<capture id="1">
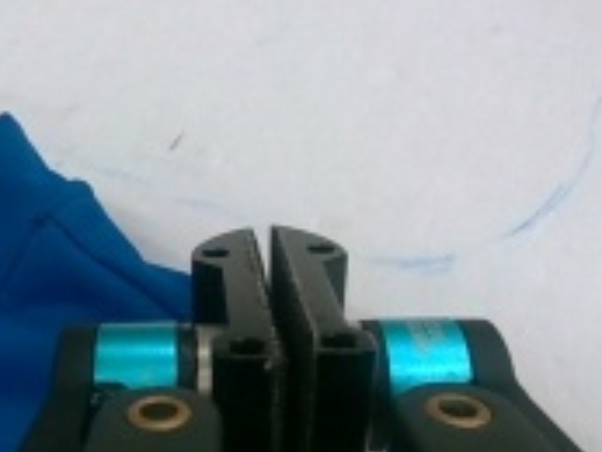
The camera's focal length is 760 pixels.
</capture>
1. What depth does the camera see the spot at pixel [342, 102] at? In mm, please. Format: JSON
{"result_mm": 166}
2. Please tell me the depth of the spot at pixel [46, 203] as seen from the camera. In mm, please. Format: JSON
{"result_mm": 135}
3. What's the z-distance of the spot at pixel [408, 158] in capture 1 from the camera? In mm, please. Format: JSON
{"result_mm": 155}
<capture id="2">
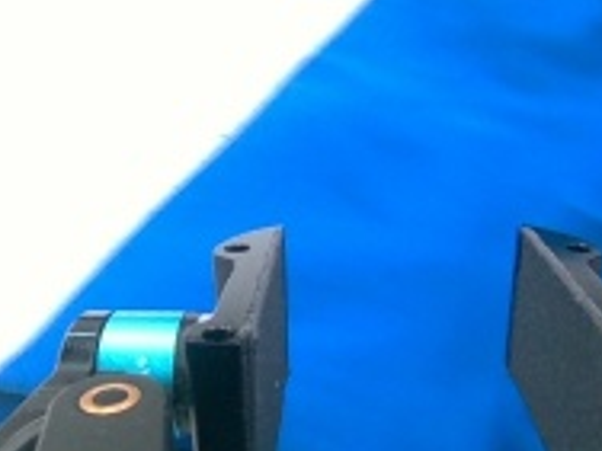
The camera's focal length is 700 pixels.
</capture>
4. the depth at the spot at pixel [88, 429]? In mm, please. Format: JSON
{"result_mm": 67}
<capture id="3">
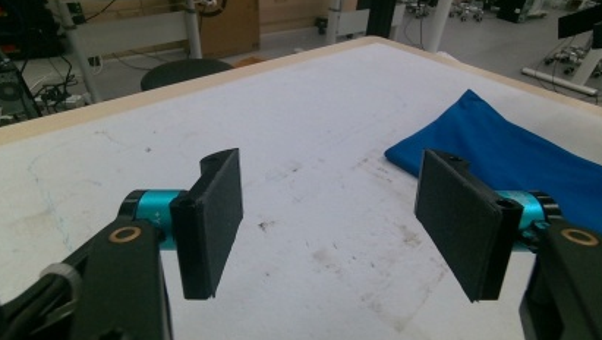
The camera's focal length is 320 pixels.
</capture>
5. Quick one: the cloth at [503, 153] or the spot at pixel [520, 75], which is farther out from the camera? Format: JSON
{"result": "spot at pixel [520, 75]"}
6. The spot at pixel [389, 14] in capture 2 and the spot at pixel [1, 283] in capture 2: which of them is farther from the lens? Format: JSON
{"result": "spot at pixel [389, 14] in capture 2"}
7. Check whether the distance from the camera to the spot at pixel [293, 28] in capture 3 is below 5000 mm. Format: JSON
{"result": true}
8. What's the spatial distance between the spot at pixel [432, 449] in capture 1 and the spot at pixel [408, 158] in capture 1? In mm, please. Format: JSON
{"result_mm": 94}
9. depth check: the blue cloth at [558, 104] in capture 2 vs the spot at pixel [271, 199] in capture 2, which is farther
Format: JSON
{"result": "blue cloth at [558, 104] in capture 2"}
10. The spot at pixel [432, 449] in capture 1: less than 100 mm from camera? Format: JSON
{"result": true}
